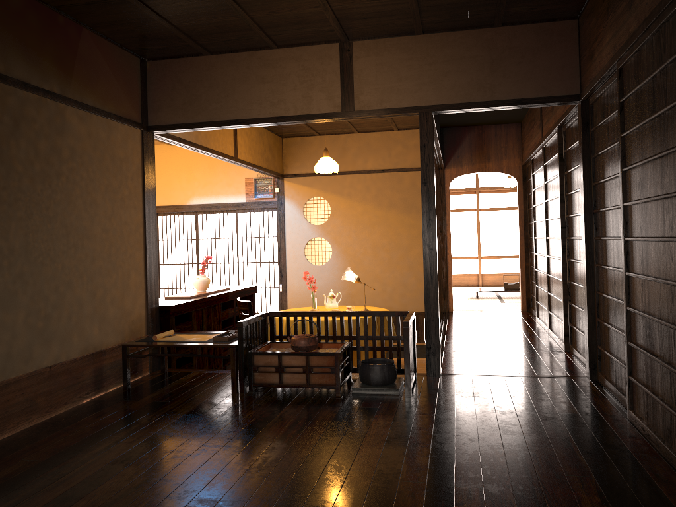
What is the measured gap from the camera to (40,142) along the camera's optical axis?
364 cm

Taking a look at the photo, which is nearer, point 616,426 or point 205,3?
point 616,426

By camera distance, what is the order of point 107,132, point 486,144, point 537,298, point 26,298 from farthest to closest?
point 486,144 > point 537,298 > point 107,132 > point 26,298

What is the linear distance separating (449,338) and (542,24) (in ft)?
10.4

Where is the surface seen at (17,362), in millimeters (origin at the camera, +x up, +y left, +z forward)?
(-729, 1860, 3397)

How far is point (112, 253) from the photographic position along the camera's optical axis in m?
4.37

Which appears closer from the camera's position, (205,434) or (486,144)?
(205,434)

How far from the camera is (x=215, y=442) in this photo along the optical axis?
309cm

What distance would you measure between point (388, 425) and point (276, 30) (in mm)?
2864

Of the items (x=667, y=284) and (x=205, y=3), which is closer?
(x=667, y=284)

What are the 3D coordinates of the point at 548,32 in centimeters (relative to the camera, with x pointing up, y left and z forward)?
(148, -153, 426)

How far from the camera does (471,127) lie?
8162mm

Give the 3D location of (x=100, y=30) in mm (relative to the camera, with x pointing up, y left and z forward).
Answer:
(1482, 1702, 4198)

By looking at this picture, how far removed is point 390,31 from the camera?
14.4 feet

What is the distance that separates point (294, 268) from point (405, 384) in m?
4.96

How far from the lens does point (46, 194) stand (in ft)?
12.1

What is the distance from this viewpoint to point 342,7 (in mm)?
3918

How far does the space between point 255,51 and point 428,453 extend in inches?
132

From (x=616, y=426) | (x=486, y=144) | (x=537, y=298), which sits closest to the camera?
(x=616, y=426)

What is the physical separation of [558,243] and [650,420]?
108 inches

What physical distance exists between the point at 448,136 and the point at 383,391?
5.07 m

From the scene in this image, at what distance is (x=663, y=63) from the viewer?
2565 millimetres

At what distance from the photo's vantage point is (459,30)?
14.4 feet
